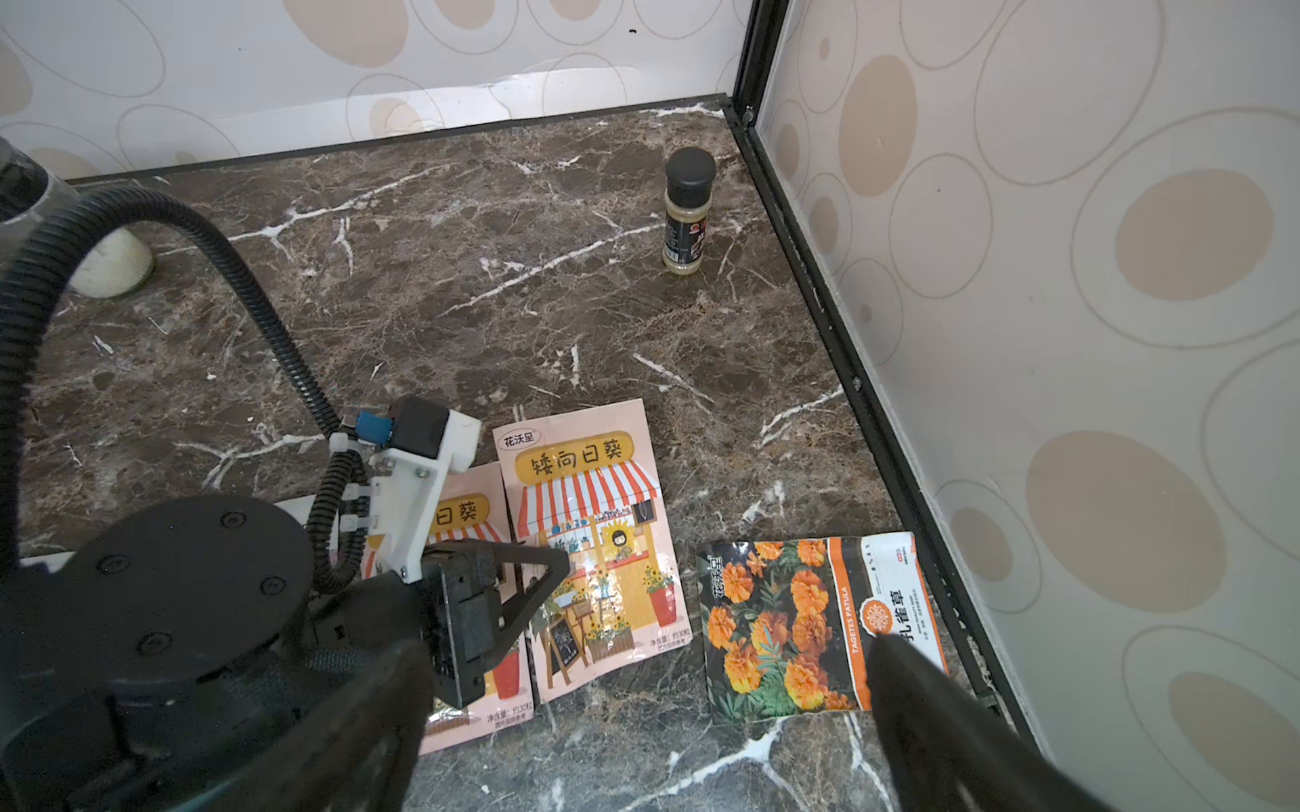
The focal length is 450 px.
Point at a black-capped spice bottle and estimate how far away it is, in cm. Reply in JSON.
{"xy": [692, 167], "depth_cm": 36.2}
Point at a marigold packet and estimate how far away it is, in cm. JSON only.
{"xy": [801, 601], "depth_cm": 34.2}
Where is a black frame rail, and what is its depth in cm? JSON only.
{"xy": [941, 570], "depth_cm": 40.7}
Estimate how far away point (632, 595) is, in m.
0.34
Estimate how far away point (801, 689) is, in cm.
32.0
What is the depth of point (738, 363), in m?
0.42
